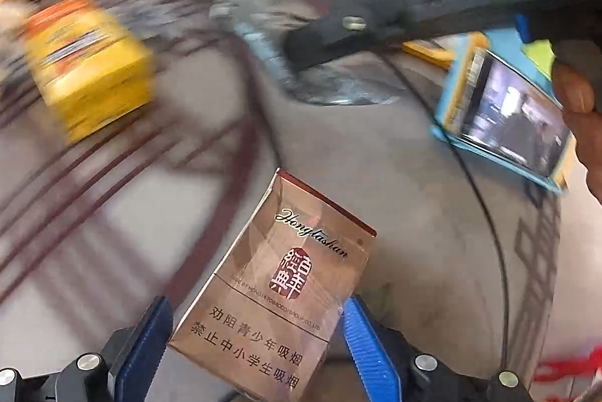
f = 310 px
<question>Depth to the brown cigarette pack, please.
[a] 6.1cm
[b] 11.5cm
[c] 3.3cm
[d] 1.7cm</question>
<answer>b</answer>
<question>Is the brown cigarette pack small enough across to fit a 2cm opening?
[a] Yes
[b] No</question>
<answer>b</answer>
